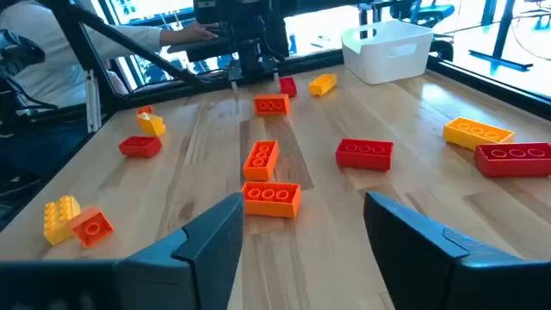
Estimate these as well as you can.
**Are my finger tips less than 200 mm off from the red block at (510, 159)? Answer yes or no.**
No

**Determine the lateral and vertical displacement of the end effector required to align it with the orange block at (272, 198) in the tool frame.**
20 mm to the left, 90 mm down

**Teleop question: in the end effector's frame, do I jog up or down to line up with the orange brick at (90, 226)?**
Down

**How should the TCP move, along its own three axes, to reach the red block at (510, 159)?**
220 mm to the right, 46 mm down, 165 mm forward

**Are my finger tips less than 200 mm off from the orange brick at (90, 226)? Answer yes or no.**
No

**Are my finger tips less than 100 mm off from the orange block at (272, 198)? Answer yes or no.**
No

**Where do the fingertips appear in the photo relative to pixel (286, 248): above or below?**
Above

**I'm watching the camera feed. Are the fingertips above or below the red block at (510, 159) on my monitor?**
Below

